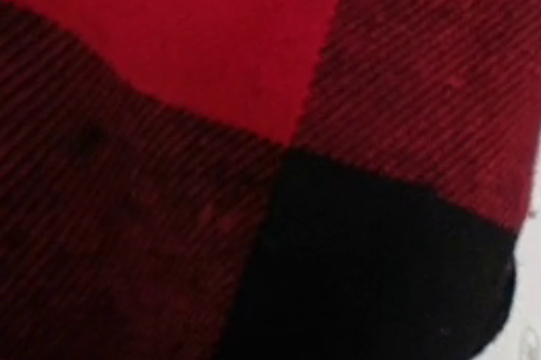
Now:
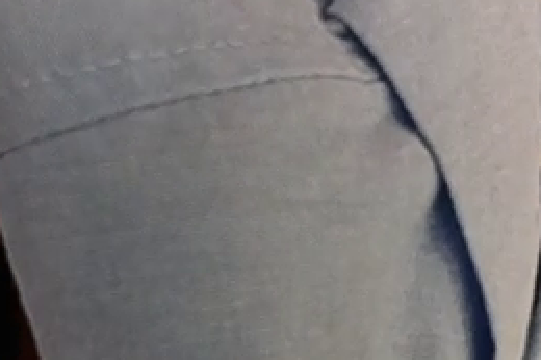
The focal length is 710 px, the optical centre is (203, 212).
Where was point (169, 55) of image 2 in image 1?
moved
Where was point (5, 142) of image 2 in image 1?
moved
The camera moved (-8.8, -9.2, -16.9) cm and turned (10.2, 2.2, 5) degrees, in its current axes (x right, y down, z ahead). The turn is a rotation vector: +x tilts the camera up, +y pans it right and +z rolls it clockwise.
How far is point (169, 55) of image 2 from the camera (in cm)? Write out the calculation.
In image 1: it moved, so can't triangulate
Estimated depth ≈ 8.9 cm
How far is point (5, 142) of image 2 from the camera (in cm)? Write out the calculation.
In image 1: it moved, so can't triangulate
Estimated depth ≈ 8.8 cm
